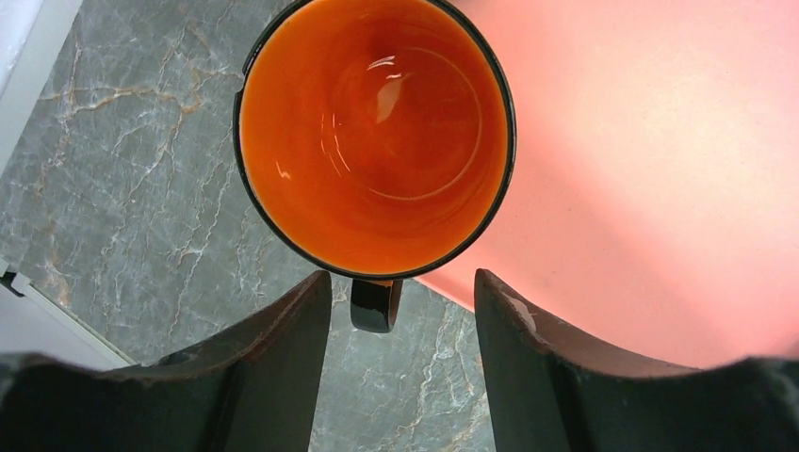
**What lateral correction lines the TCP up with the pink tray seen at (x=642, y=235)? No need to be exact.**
Something like 12 cm to the right.

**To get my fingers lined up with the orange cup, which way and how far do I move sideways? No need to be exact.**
Maybe 1 cm to the left.

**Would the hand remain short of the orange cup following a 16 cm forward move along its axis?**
no

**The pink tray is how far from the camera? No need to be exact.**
20 cm, roughly.

